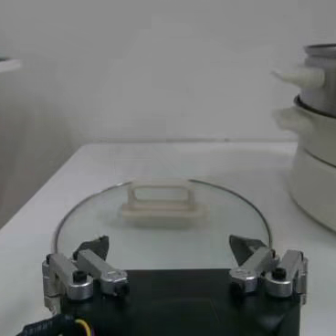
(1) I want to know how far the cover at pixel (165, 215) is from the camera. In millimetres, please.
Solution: ~396 mm
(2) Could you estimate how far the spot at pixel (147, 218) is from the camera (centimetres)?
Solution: ~42.8 cm
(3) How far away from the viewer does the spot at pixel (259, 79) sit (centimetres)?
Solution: ~69.0 cm
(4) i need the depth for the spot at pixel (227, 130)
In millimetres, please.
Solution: ~741 mm
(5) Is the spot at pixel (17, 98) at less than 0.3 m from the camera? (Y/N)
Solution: N
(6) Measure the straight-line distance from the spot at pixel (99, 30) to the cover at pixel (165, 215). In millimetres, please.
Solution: ~485 mm
